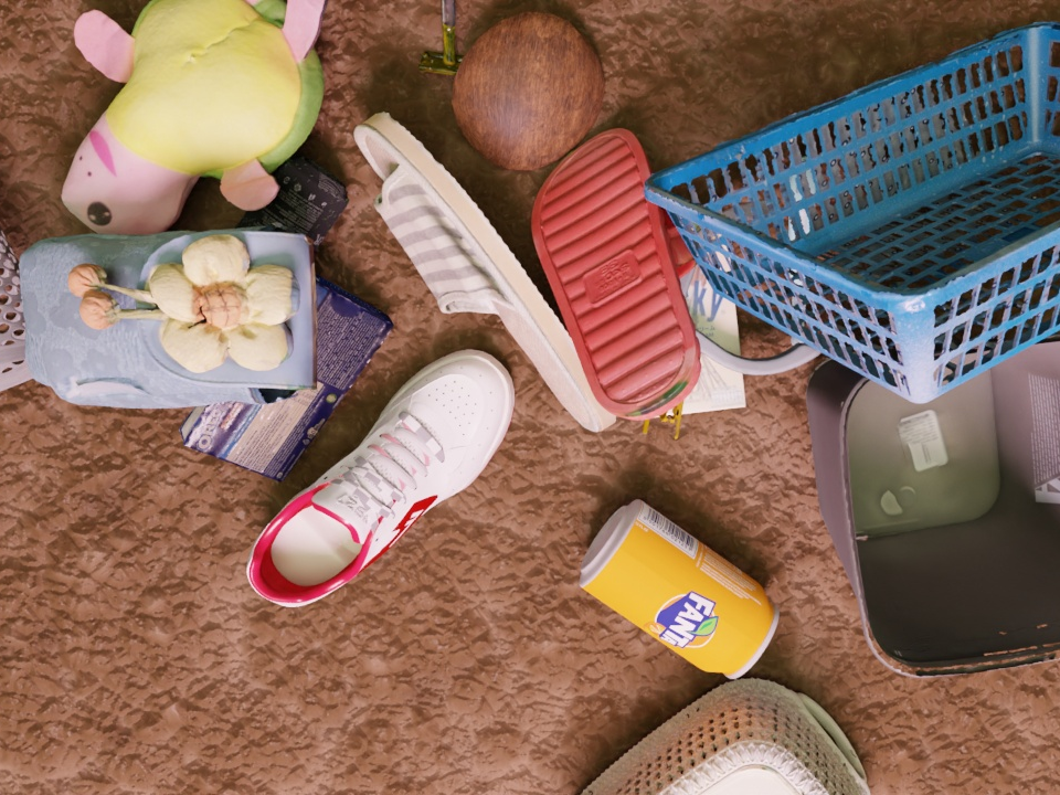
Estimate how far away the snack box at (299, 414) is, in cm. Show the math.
Edges: (351, 293), (227, 462)
Real size across the view: about 15.2 cm
Apparent size = sqrt((351 - 227)^2 + (462 - 293)^2) = 210 px
Focal length: about 1010 px
Depth = focal length * real size / apparent size = 1010 * 15.2 / 210 = 73.1 cm
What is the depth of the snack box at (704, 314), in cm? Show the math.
Edges: (665, 214), (685, 414)
Real size across the view: about 15.2 cm
Apparent size = sqrt((685 - 665)^2 + (414 - 214)^2) = 201 px
Depth = focal length * real size / apparent size = 1010 * 15.2 / 201 = 76.4 cm
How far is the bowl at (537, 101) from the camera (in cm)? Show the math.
Edges: (527, 12), (527, 171)
Real size across the view: about 11.4 cm
Apparent size = 171 - 12 = 159 px
Depth = focal length * real size / apparent size = 1010 * 11.4 / 159 = 72.4 cm
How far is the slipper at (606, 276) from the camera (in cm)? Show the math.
Edges: (573, 151), (670, 410)
Real size across the view: about 19.0 cm
Apparent size = sqrt((670 - 573)^2 + (410 - 151)^2) = 277 px
Depth = focal length * real size / apparent size = 1010 * 19.0 / 277 = 69.3 cm
